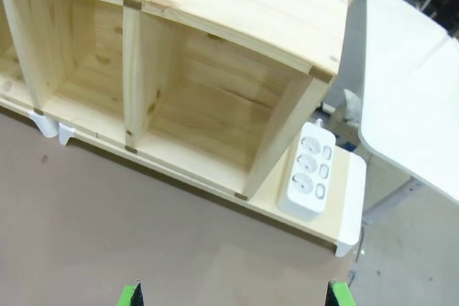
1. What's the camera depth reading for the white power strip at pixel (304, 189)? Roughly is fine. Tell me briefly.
Around 20 inches.
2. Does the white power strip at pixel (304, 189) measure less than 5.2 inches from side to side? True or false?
true
